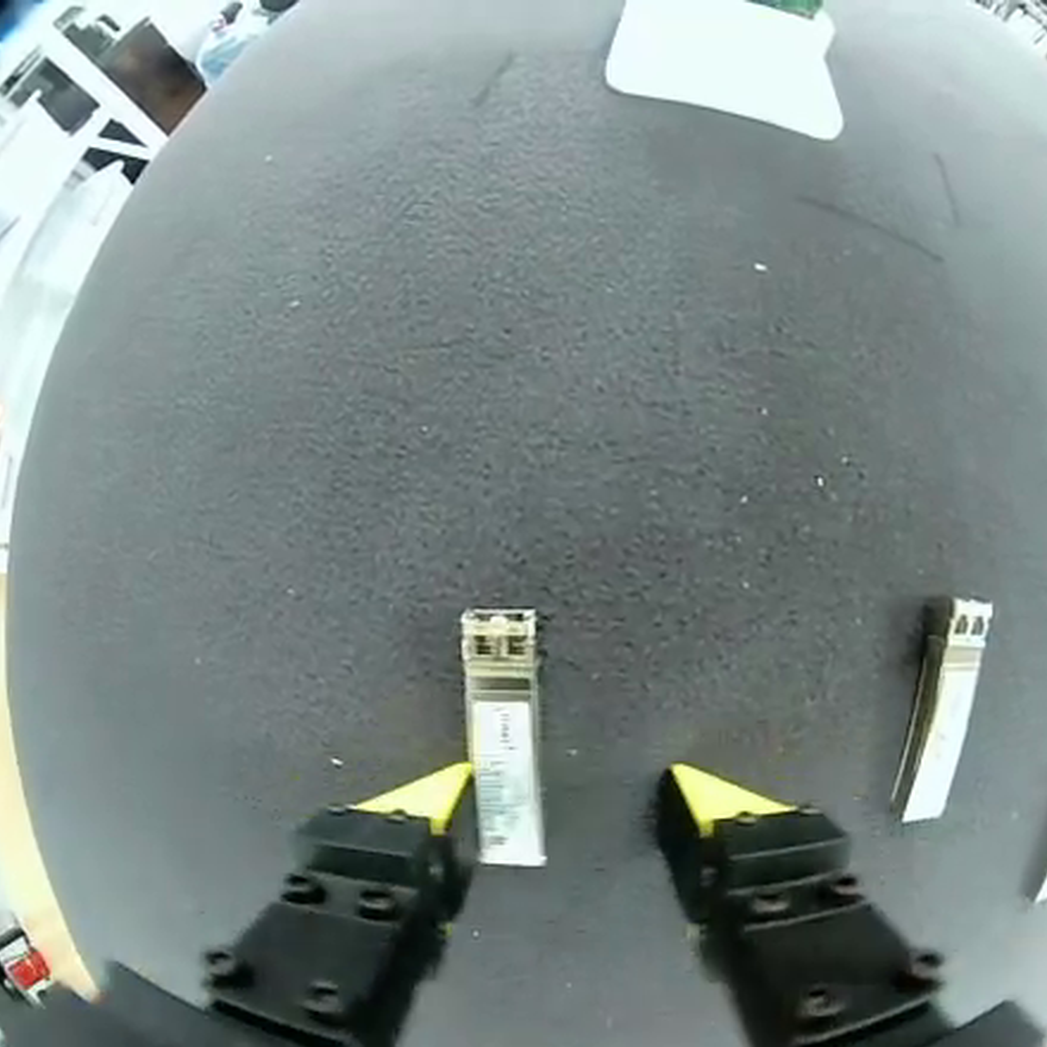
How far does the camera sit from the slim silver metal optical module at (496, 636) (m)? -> 0.098 m
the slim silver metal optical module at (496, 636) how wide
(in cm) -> 1.5 cm
